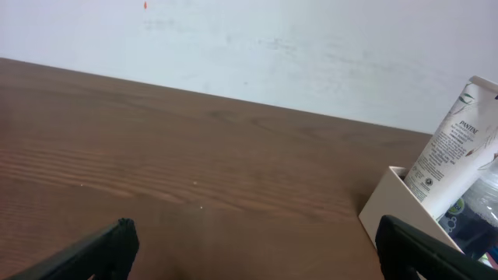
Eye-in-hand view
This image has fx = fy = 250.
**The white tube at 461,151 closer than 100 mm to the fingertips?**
No

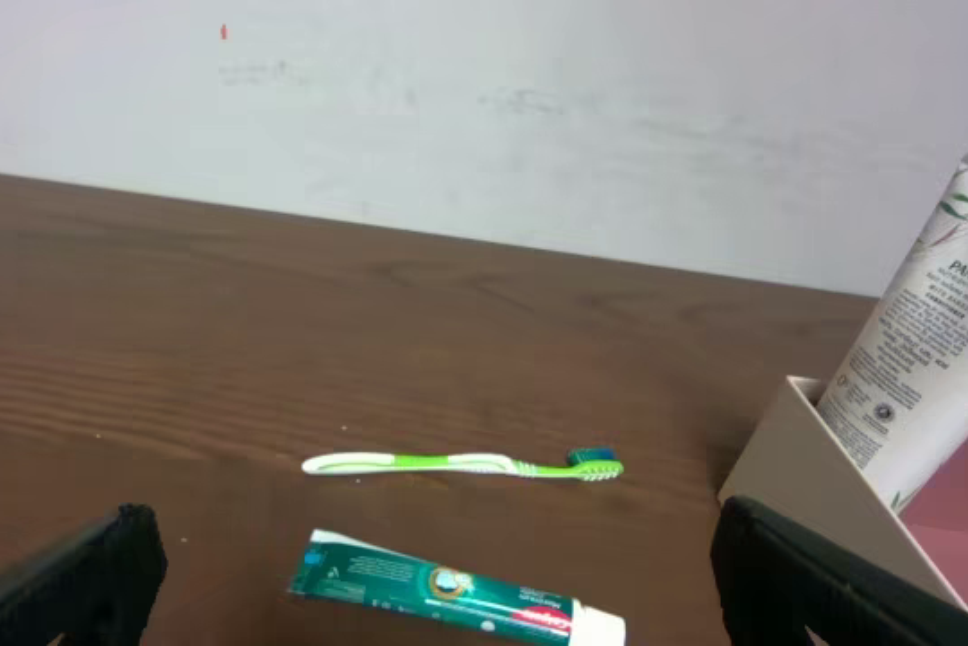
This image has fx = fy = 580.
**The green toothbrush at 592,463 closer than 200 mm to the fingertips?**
No

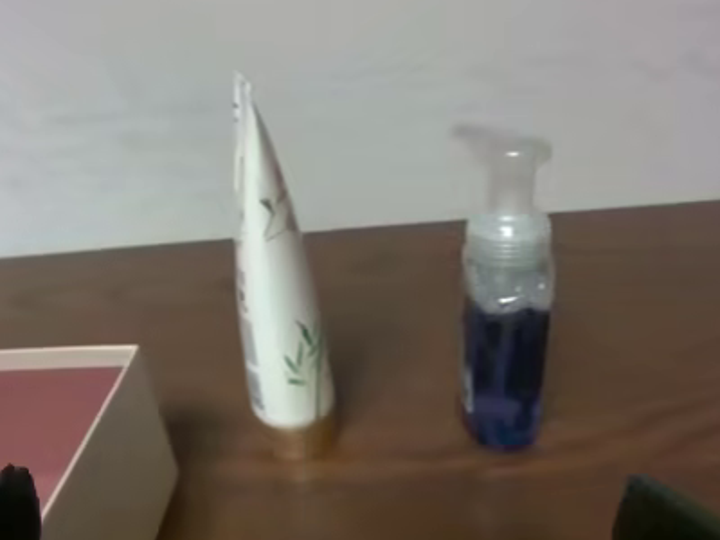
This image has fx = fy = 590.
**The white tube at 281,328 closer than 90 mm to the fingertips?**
No

